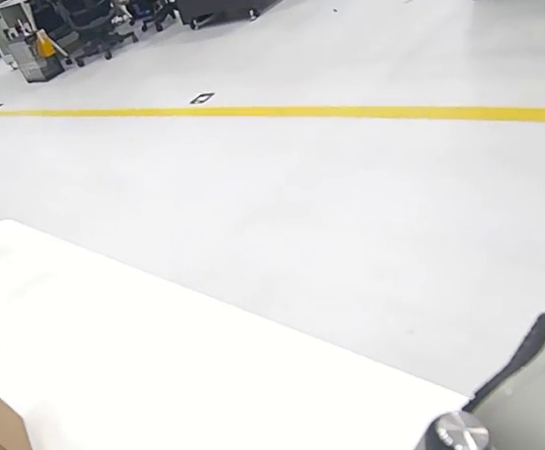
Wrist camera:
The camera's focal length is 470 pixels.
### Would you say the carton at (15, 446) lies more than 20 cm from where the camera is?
Yes.

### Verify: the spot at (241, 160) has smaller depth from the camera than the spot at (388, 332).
No.

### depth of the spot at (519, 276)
Approx. 120 cm.

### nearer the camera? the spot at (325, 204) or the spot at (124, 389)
The spot at (124, 389).

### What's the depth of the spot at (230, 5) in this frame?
Approx. 339 cm.

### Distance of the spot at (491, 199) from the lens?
Approx. 145 cm.

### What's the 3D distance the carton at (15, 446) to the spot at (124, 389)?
Approx. 11 cm.

